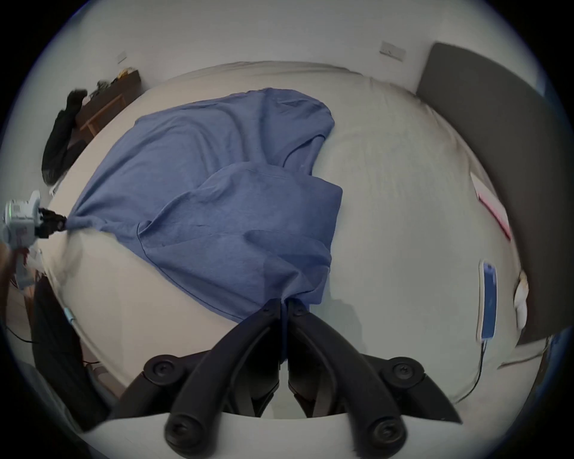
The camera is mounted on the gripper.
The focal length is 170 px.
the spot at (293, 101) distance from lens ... 32.7 centimeters
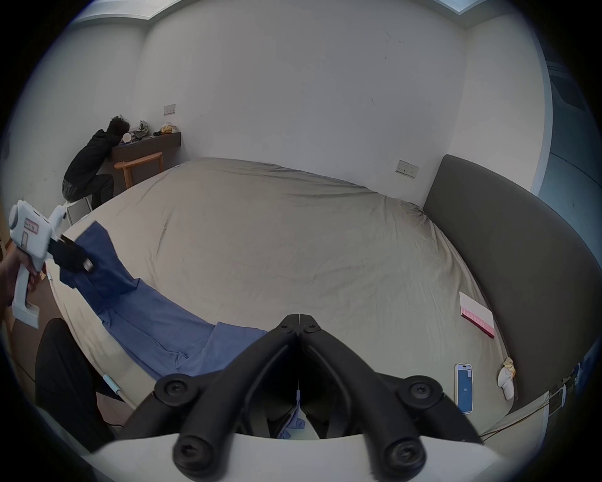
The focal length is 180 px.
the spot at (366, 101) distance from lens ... 92.9 centimeters
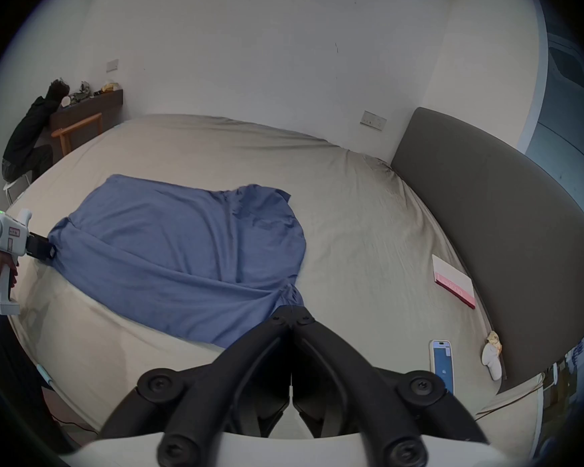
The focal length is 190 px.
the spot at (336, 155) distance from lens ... 101.4 centimeters
